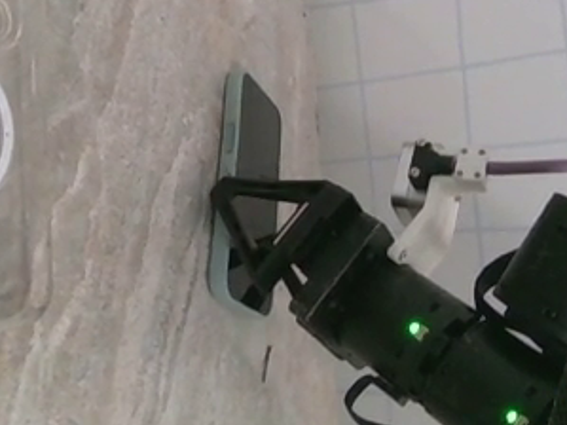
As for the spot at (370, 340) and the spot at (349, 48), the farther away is the spot at (349, 48).
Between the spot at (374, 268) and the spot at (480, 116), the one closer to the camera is the spot at (374, 268).
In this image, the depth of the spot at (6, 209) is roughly 28cm.
